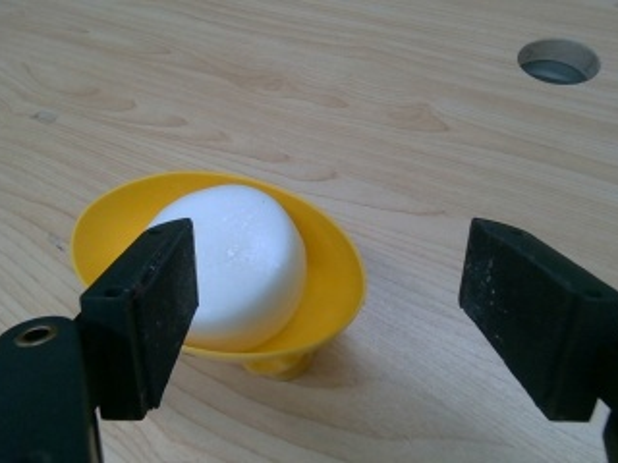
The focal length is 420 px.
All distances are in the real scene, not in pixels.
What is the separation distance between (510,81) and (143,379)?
293mm

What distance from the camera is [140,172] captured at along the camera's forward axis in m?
0.268

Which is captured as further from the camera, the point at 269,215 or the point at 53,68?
the point at 53,68

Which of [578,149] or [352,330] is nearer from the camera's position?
[352,330]

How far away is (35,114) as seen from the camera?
31.3cm

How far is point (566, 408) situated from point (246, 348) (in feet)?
0.338

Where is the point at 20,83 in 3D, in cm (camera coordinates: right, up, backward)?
(-24.0, 12.3, -33.8)

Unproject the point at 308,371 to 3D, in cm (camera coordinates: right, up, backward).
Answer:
(-0.1, -6.3, -19.0)

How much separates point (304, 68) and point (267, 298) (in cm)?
21.9

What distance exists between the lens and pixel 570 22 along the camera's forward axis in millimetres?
309

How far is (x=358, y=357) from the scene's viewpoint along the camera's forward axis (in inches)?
7.53

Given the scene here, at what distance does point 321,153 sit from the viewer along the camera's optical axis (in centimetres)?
26.2

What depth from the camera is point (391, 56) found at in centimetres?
30.8

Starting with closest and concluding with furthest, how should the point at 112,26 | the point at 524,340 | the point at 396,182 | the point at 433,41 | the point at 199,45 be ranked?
the point at 524,340 < the point at 396,182 < the point at 433,41 < the point at 199,45 < the point at 112,26

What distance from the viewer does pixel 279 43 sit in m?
0.330

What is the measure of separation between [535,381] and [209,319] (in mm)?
100

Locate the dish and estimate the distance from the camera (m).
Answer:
(331, 284), 0.163 m

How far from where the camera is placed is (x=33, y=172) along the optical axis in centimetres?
27.9
